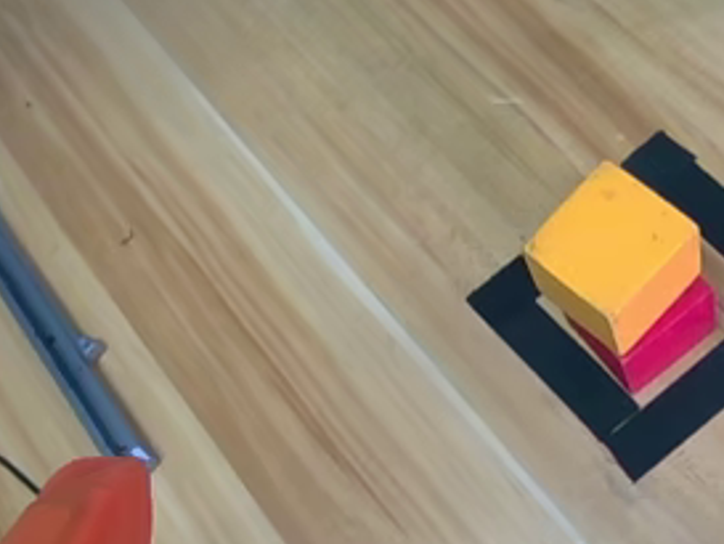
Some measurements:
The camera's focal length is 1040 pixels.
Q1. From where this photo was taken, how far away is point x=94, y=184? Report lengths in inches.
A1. 20.2 inches

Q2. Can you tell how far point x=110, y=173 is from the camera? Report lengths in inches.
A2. 20.2 inches

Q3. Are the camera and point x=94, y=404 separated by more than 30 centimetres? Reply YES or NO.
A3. YES

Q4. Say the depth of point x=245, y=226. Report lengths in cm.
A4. 47.4 centimetres

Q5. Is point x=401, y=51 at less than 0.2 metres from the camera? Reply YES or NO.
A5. NO

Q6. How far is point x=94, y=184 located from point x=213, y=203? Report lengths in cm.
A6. 6.7 centimetres

